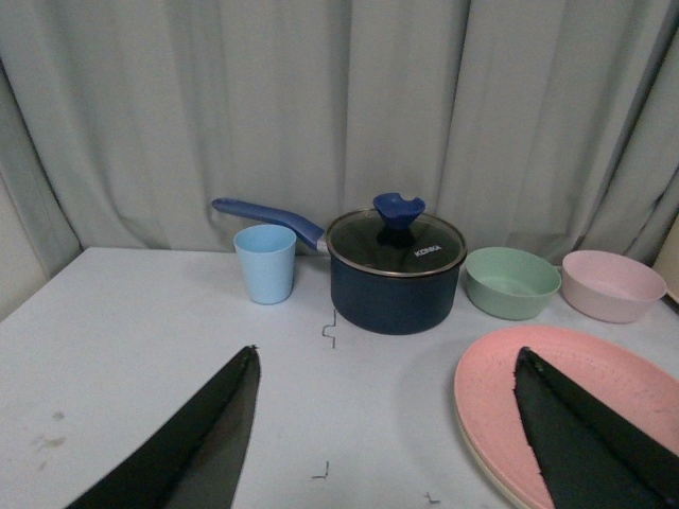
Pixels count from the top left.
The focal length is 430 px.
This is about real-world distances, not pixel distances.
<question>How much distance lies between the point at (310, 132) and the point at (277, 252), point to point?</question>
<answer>Around 15.9 cm</answer>
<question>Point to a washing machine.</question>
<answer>This photo doesn't show any washing machine.</answer>
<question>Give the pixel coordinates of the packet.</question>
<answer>No packet in view, so I can't say.</answer>
